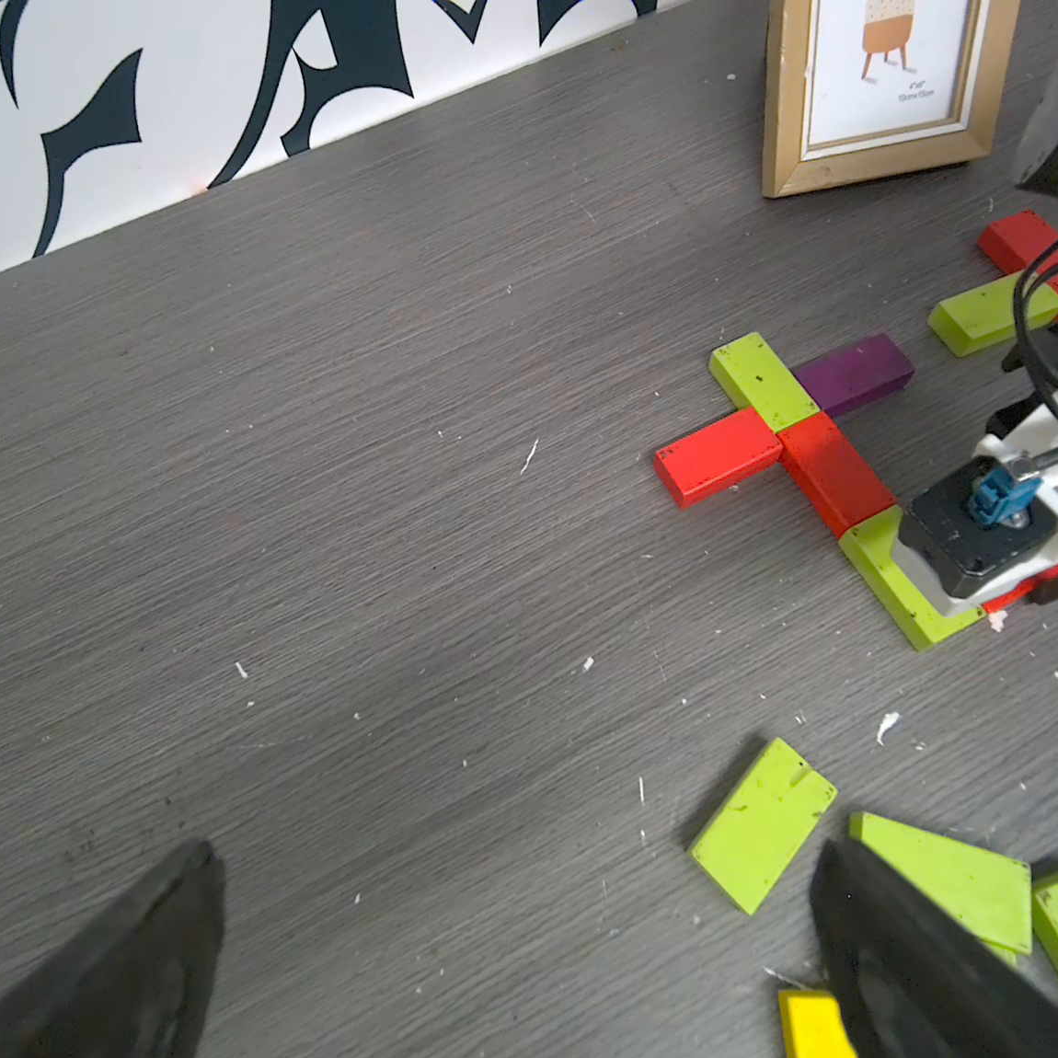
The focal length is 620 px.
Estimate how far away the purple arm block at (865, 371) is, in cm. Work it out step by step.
Actual size ≈ 5.6 cm
Opposite edges: (810, 395), (904, 355)
Apparent size = √((904 - 810)² + (395 - 355)²) = 102 px
Depth = focal length · actual size / apparent size = 620 · 5.6 / 102 = 34.0 cm
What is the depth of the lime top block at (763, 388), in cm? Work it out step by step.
Actual size ≈ 5.8 cm
Opposite edges: (727, 344), (793, 424)
Apparent size = √((793 - 727)² + (424 - 344)²) = 104 px
Depth = focal length · actual size / apparent size = 620 · 5.8 / 104 = 34.6 cm
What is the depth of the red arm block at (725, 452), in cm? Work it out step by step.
Actual size ≈ 6.3 cm
Opposite edges: (664, 483), (771, 430)
Apparent size = √((771 - 664)² + (483 - 430)²) = 119 px
Depth = focal length · actual size / apparent size = 620 · 6.3 / 119 = 32.8 cm
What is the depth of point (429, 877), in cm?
26.7
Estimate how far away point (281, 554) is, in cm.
34.4
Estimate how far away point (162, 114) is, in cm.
47.5
